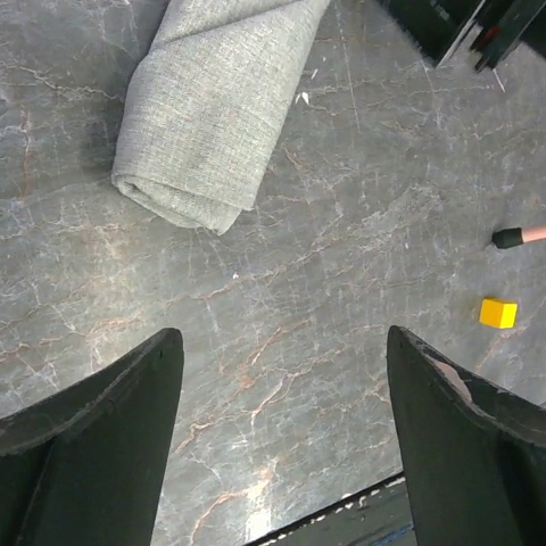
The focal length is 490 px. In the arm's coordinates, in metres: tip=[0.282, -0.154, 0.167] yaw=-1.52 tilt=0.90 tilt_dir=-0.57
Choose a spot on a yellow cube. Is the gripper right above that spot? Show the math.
Yellow cube: at (496, 315)
Spot straight below the gripper: (115, 265)
Offset right in the image ≈ 0.373 m
Offset up in the image ≈ -0.091 m
Image right, in the arm's axes = (cos(yaw), sin(yaw)) = (cos(-1.52), sin(-1.52)) = (0.051, -0.999)
Image up, in the arm's axes = (-sin(yaw), cos(yaw)) = (0.999, 0.051)
Move = offset right × image right + offset up × image up = 0.373 × (0.051, -0.999) + (-0.091) × (0.999, 0.051) = (-0.072, -0.377) m
Target = tip + move = (0.282, -0.154) + (-0.072, -0.377) = (0.210, -0.531) m
Distance to move = √((-0.072)² + (-0.377)²) = 0.384 m
Lined up (within 0.02 m)? 0.384 ≥ 0.02, so no
